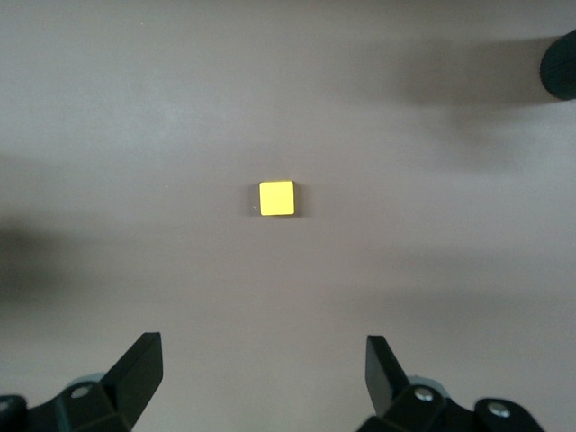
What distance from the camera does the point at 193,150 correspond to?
0.568 metres

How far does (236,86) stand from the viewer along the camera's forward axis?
1.805 feet

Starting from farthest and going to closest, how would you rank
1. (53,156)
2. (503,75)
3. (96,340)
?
(96,340) > (53,156) > (503,75)

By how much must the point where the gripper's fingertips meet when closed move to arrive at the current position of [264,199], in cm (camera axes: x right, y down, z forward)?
(-2.8, -8.7, 35.5)

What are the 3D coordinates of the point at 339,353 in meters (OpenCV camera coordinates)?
(0.087, 0.238, 0.608)

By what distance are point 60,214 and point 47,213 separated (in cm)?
2.4

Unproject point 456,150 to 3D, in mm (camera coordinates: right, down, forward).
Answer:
(264, -106, 550)

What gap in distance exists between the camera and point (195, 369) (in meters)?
0.624

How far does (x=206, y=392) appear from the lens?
0.630m

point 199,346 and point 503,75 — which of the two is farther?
point 199,346

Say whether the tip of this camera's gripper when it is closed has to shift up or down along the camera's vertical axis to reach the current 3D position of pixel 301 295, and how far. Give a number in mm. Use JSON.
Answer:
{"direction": "down", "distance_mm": 74}

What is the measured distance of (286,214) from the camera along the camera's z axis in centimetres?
57.7

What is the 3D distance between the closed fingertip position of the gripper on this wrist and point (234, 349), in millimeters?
492

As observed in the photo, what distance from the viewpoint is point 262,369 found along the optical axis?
0.619m

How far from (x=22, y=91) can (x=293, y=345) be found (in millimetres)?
620

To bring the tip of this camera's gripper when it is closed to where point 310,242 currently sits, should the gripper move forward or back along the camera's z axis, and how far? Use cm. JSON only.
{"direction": "forward", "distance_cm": 41.8}

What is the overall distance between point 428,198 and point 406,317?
0.674 ft

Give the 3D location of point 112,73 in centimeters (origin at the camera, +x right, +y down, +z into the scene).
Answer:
(-28.5, -23.2, 55.5)

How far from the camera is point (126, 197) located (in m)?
0.583

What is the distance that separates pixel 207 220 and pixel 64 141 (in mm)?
271

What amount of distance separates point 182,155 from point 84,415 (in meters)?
0.512

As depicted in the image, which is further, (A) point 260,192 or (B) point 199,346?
(B) point 199,346

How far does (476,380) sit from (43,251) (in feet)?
2.593

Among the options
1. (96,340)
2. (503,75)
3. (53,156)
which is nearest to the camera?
(503,75)

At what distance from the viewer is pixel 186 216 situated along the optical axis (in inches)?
22.99

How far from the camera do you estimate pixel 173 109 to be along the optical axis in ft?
1.835

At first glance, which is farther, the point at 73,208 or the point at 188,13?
the point at 73,208
